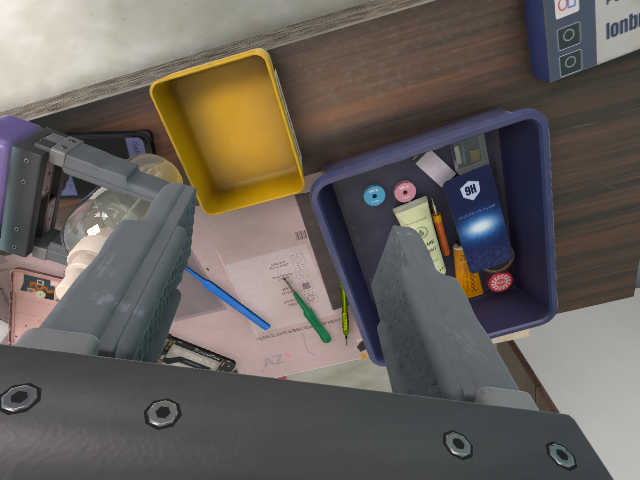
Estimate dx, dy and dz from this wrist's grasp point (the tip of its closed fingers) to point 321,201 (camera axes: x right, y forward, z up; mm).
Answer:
(12, 312, 42)

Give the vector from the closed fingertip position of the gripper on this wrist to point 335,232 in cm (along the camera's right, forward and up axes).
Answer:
(2.9, 34.5, 0.9)

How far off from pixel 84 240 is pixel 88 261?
0.022 m

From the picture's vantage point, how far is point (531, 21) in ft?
1.426

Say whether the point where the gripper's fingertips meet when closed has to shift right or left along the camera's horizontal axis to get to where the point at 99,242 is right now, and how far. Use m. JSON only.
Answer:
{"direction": "left", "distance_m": 0.148}

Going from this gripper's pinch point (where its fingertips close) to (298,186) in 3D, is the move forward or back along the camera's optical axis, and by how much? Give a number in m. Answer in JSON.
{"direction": "forward", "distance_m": 0.322}

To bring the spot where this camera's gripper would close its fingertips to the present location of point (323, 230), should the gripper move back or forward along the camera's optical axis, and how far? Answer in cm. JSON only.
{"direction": "forward", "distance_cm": 32.2}

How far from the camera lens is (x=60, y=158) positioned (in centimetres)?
31.1

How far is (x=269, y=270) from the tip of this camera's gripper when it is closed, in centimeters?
44.1

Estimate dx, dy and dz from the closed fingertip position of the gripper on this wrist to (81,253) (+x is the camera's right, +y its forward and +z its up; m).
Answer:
(-0.156, 0.142, -0.010)

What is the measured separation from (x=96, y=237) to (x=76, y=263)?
2.8cm

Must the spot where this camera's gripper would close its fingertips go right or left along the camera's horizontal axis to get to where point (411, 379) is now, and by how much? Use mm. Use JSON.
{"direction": "right", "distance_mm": 35}

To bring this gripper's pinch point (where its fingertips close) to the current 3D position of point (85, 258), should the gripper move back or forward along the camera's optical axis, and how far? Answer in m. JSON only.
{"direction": "forward", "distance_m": 0.137}

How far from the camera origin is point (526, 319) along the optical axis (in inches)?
22.50

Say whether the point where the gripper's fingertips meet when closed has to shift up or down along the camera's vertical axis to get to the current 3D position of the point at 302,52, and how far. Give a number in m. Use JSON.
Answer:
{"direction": "up", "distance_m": 0.201}

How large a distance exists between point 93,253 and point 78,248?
0.034 feet

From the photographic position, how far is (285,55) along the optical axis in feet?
1.479

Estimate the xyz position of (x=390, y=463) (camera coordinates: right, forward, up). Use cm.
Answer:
(1.0, 5.8, -3.1)

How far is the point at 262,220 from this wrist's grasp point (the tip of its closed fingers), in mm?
401

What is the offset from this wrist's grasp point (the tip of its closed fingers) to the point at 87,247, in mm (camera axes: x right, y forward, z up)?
(-152, 141, -5)
